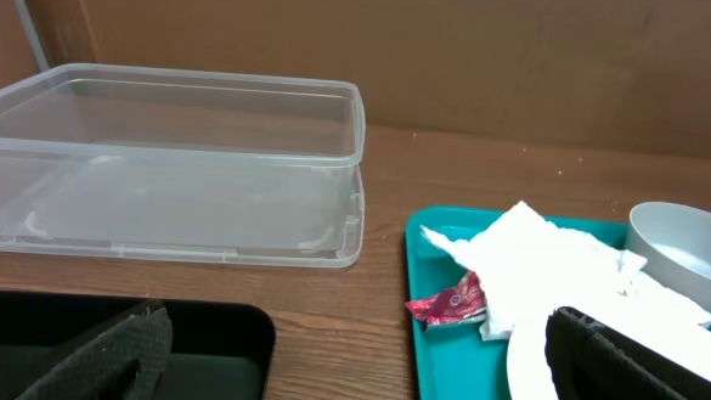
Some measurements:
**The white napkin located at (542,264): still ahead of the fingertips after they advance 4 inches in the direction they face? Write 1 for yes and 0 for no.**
1

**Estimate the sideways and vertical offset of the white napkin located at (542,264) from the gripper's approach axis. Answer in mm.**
Right by 153 millimeters, down by 137 millimeters.

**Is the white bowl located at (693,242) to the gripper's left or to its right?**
Right.

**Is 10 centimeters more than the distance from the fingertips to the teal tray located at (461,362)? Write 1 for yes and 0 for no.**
0

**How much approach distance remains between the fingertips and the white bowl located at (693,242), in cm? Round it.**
Around 25 centimeters.

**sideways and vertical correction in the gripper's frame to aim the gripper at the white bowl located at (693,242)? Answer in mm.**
Right by 322 millimeters, down by 147 millimeters.

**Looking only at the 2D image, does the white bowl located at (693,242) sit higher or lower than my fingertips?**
Higher.

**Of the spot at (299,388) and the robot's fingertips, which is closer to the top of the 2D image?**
The robot's fingertips.

